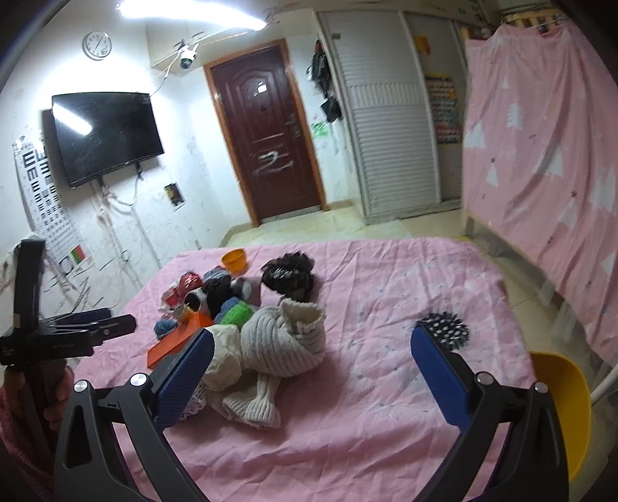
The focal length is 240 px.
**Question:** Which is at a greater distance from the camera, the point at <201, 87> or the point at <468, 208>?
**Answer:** I think the point at <201, 87>.

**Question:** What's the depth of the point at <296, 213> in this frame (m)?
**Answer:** It's 2.69 m away.

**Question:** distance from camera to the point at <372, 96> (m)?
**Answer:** Depth: 1.49 m.

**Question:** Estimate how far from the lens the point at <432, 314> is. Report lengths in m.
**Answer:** Around 0.20 m.

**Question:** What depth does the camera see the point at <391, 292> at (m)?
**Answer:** Looks like 0.24 m.

